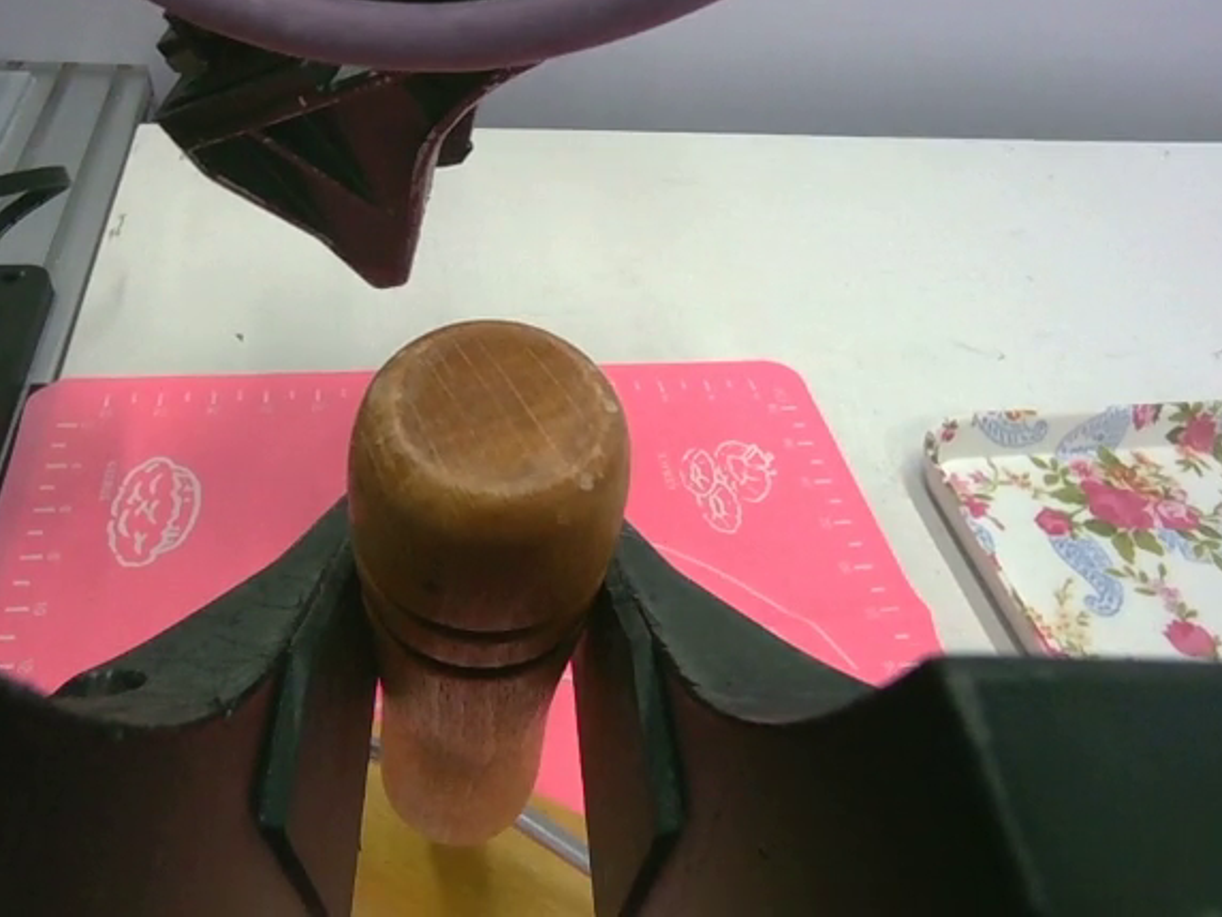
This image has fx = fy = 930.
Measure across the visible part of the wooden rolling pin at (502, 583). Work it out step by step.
Physical size: about 2.5 cm
Edge pixels: (362, 583), (599, 583)
Size in pixels = 599 - 362 = 237 px
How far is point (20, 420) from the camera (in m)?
0.335
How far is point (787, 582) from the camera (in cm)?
31.2
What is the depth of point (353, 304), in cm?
39.7
